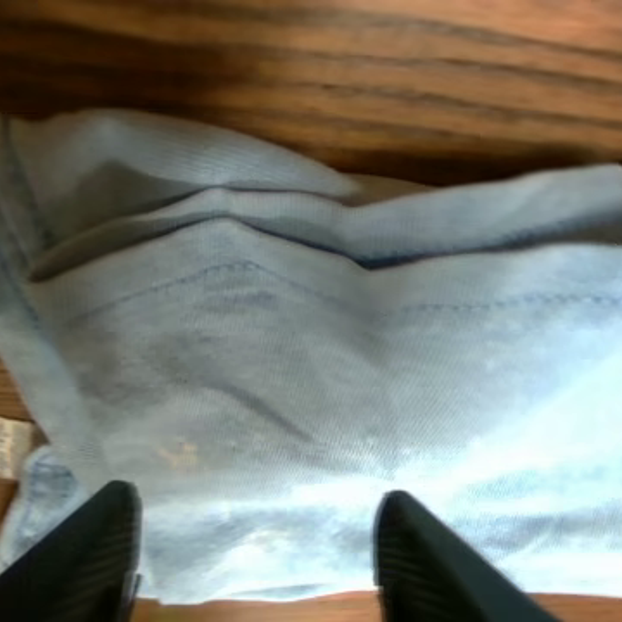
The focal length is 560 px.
Could you tell me how far to the left or right the rumpled shirt at (363, 346) is from the fingers (mm)? Answer: 24 to the right
How much more must the gripper move forward for its fingers to be level with the rumpled shirt at (363, 346) (mm)? Answer: 41
In the gripper's own coordinates, how far up or down is the rumpled shirt at (363, 346) from its approach axis (mm)? Answer: 9 up
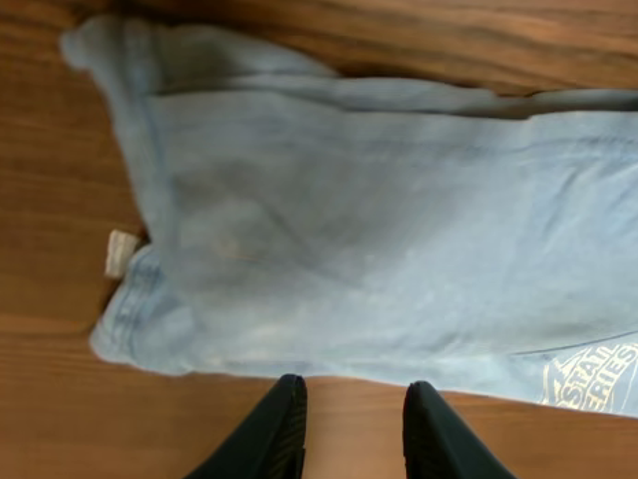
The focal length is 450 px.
Could you tell me how far to the left or right the clothes at (397, 239) is from the fingers (mm)? Answer: 17 to the right
How much more must the gripper move forward for its fingers to be level with the clothes at (397, 239) (mm)? Answer: 100
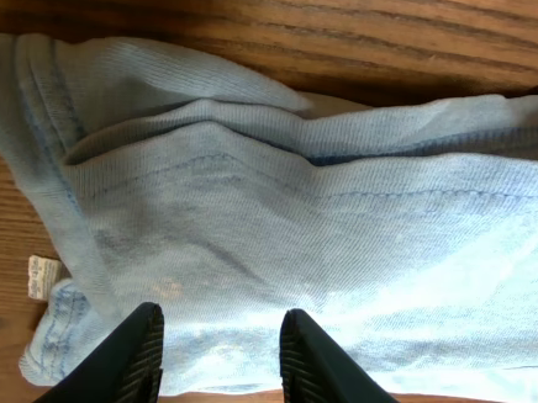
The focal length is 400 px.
Could you tell me how far to the left or right the small white label at (45, 274) is from the fingers (mm)? Answer: 70 to the left
How much more must the gripper move forward for its fingers to be level with the small white label at (45, 274) (mm)? Answer: 54
